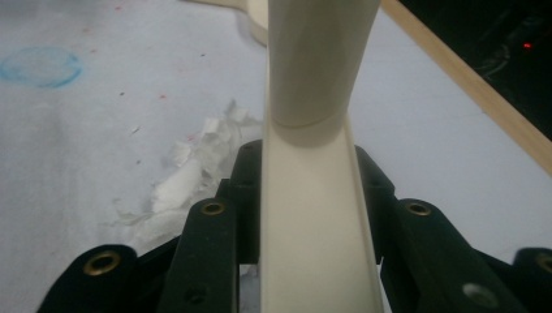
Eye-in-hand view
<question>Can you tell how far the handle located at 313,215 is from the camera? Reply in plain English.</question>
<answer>Estimated at 7.6 centimetres.</answer>
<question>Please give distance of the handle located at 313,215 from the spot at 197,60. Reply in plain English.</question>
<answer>The distance is about 20.8 centimetres.</answer>
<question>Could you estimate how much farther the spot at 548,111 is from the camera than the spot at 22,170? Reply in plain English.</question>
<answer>116.1 centimetres farther.</answer>
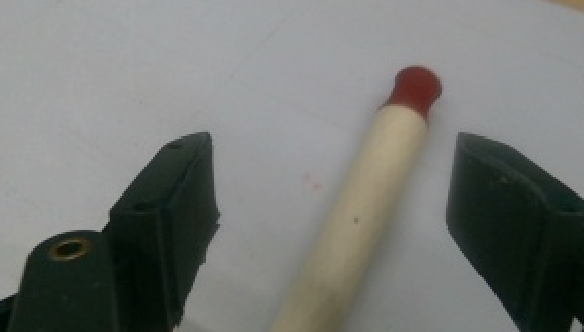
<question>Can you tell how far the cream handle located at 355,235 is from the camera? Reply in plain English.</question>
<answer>Estimated at 16.0 centimetres.</answer>
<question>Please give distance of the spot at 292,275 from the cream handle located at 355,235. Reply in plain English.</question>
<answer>The distance is about 2.8 centimetres.</answer>
